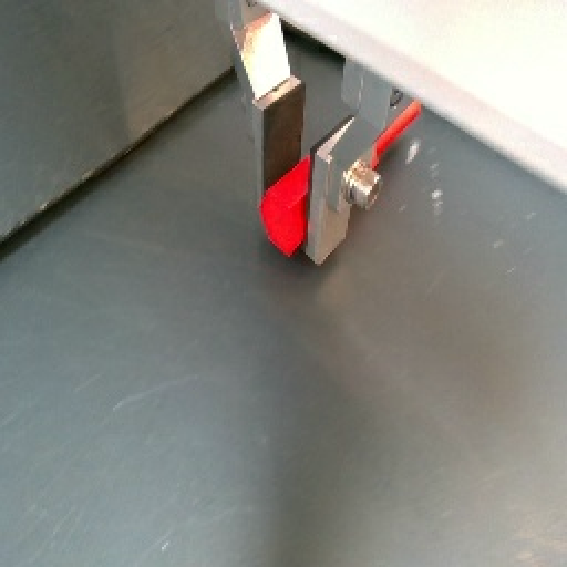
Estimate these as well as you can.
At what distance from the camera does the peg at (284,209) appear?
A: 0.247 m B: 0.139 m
B
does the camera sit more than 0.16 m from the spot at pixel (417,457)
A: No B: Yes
A
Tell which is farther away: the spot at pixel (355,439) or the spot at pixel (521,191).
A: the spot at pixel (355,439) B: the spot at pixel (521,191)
B
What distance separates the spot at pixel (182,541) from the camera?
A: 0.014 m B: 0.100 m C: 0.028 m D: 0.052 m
B
